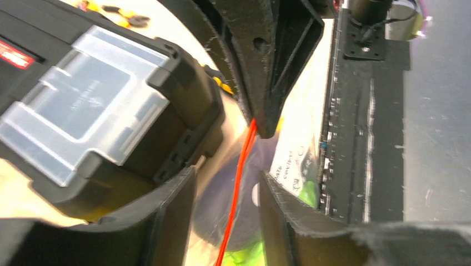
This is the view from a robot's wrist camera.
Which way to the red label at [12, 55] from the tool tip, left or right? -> Left
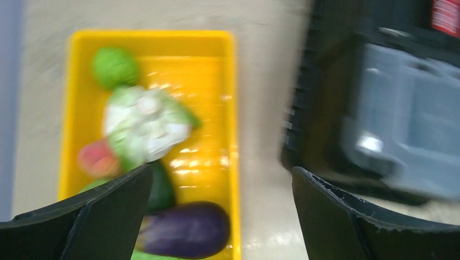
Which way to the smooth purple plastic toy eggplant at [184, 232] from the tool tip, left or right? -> Left
